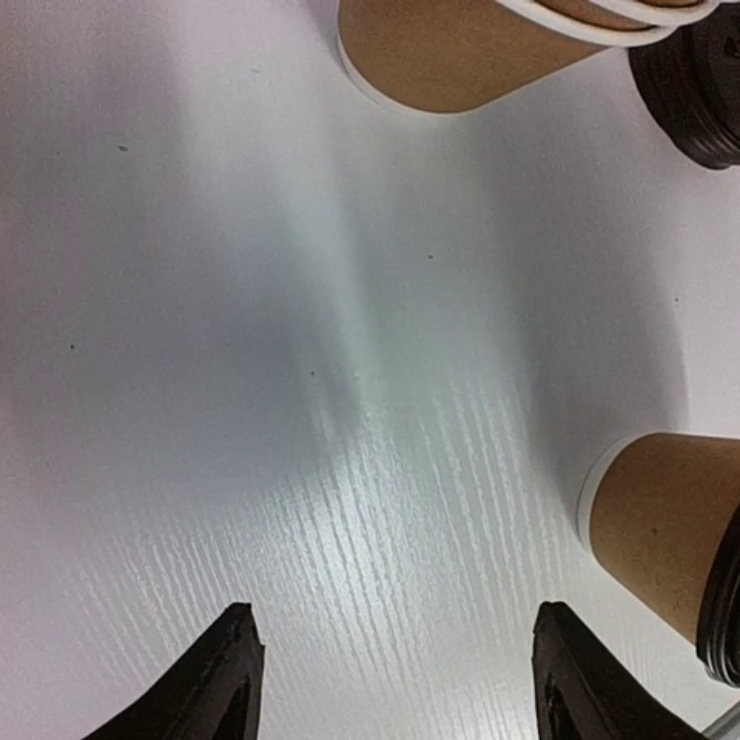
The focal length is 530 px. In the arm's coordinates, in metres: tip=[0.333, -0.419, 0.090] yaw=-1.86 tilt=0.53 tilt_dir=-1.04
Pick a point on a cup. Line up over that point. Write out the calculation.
Cup: at (736, 538)
Spot straight below the gripper: (311, 505)
Gap right in the image ≈ 0.097 m
Gap up in the image ≈ 0.002 m
Image right, in the arm's axes = (cos(yaw), sin(yaw)) = (cos(-1.86), sin(-1.86)) = (-0.285, -0.958)
Image up, in the arm's axes = (-sin(yaw), cos(yaw)) = (0.958, -0.285)
Move = gap right × image right + gap up × image up = 0.097 × (-0.285, -0.958) + 0.002 × (0.958, -0.285) = (-0.026, -0.093) m
Goal = tip + move = (0.333, -0.419) + (-0.026, -0.093) = (0.307, -0.512) m
Length of the move = √((-0.026)² + (-0.093)²) = 0.097 m
Lined up to begin with (within 0.02 m)? 0.097 ≥ 0.02, so no
